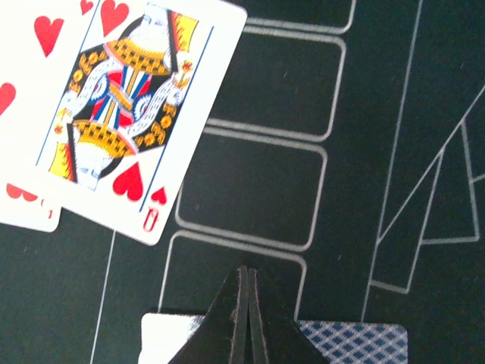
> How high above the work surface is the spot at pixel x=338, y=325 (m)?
Its height is 0.000 metres.
